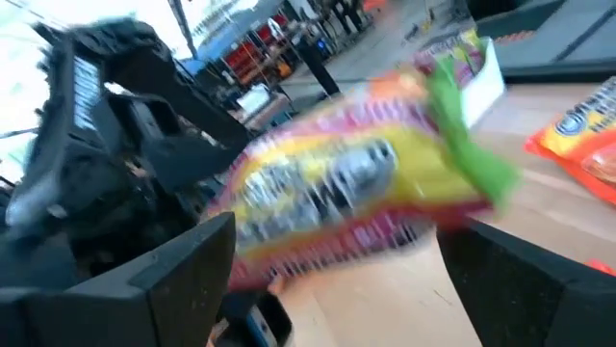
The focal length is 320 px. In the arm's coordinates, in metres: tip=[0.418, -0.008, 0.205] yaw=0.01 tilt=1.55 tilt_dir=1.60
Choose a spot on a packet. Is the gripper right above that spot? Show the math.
Packet: at (356, 188)
Going straight down, the gripper lands at: (337, 226)
Error right in the picture ≈ 0.015 m
Error up in the picture ≈ -0.008 m (measured parallel to the ground, though from here the point appears above the landing spot)
Picture right, in the arm's axes = (cos(yaw), sin(yaw)) = (cos(0.01), sin(0.01)) = (1.000, 0.010)
Picture up, in the arm's axes = (-sin(yaw), cos(yaw)) = (-0.010, 1.000)
Move = error right × picture right + error up × picture up = 0.015 × (1.000, 0.010) + (-0.008) × (-0.010, 1.000) = (0.015, -0.008) m
Target = tip + move = (0.418, -0.008) + (0.015, -0.008) = (0.433, -0.016) m
Distance to move = √(0.015² + (-0.008)²) = 0.017 m
Lined up (within 0.02 m)? 0.017 < 0.02, so yes
